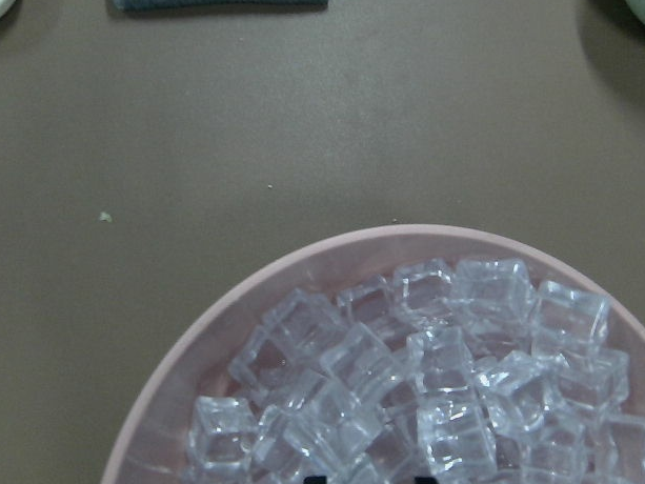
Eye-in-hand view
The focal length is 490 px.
Point [257, 244] has a depth from the camera of 0.257 m.
Point [621, 336] is at a depth of 0.182 m.
In this image, the depth of point [389, 183] is roughly 0.273 m.
From the camera's viewpoint, the closer of point [527, 27] and point [326, 210] is point [326, 210].
